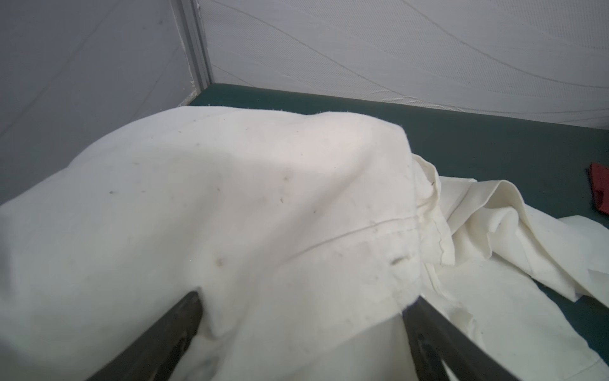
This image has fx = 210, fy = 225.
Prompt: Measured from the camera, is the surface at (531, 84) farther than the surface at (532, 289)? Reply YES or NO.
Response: YES

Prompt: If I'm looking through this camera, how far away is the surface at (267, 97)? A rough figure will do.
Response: 40 cm

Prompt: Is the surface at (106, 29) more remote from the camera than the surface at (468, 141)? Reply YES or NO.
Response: NO

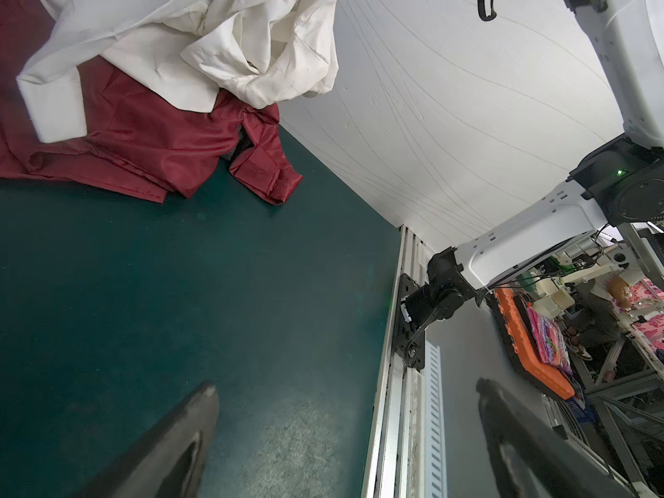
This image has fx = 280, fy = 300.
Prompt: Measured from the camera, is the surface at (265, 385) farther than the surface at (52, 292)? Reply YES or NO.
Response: YES

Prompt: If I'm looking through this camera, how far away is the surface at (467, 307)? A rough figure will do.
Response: 75 cm

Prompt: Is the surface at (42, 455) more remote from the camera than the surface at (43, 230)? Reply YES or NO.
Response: NO

